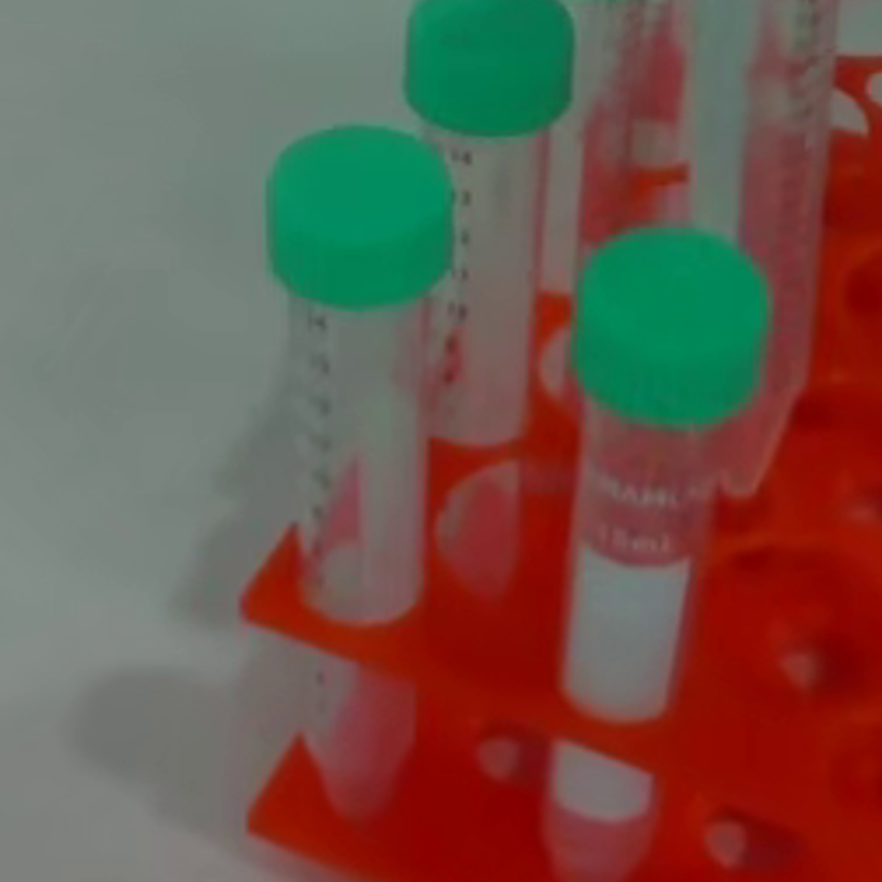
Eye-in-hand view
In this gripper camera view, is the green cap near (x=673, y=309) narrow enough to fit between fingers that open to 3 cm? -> Yes
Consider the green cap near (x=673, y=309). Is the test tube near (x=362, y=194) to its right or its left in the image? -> Left
